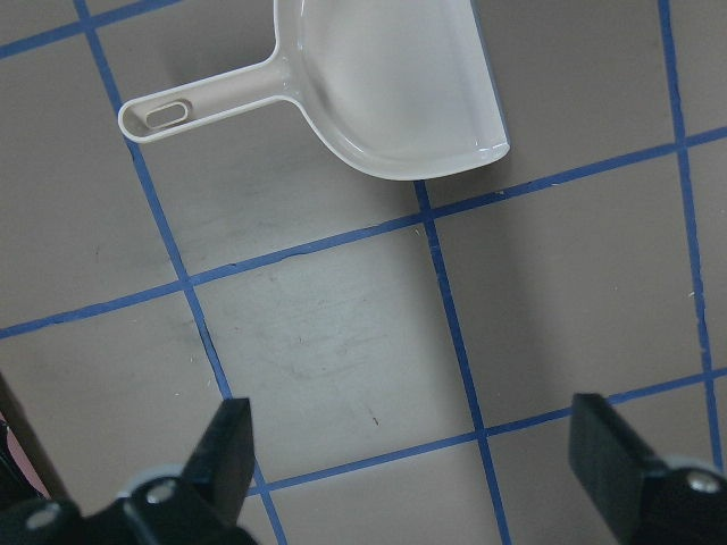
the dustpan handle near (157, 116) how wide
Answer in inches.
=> approximately 1.2 inches
